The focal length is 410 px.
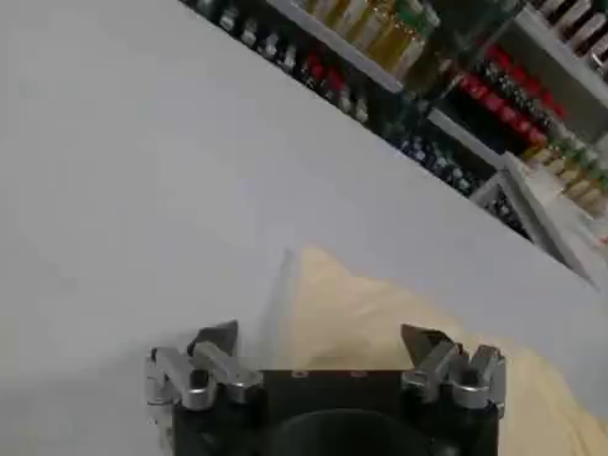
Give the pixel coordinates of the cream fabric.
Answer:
(395,335)

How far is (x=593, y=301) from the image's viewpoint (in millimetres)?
711

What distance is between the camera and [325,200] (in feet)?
1.267

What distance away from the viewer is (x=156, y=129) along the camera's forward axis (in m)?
0.305

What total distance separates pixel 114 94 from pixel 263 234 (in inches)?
5.99

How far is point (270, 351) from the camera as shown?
0.234 m

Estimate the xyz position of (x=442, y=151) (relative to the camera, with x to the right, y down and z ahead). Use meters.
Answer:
(0.541, -0.297, 1.608)

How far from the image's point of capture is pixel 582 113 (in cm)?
169.4

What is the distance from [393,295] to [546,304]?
340 mm

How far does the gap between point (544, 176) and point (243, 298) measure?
3.922 ft

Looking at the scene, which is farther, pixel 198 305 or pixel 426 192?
pixel 426 192

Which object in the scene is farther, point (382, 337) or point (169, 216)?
point (382, 337)

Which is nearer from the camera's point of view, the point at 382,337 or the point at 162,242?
the point at 162,242

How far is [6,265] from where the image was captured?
178mm

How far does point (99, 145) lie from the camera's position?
25.9cm

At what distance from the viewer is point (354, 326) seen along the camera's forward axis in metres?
0.290

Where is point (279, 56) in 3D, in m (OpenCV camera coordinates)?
(-0.079, -0.541, 1.294)

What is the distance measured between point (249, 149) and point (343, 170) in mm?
127
